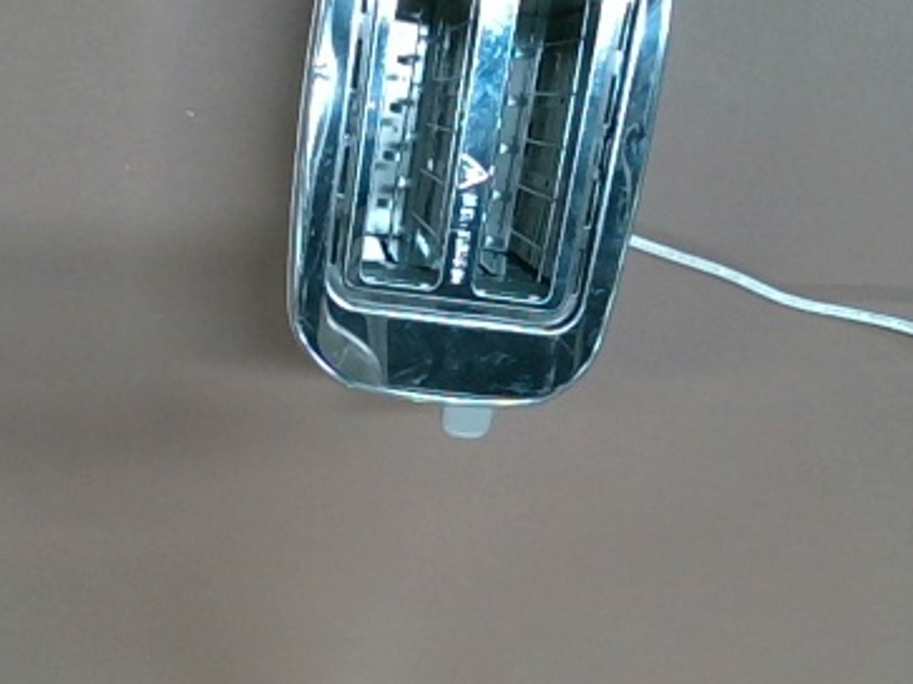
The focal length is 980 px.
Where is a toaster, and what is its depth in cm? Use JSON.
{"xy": [481, 109], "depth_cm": 42.0}
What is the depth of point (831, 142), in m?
0.61
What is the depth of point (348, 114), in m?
0.42
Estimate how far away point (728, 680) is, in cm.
71.4
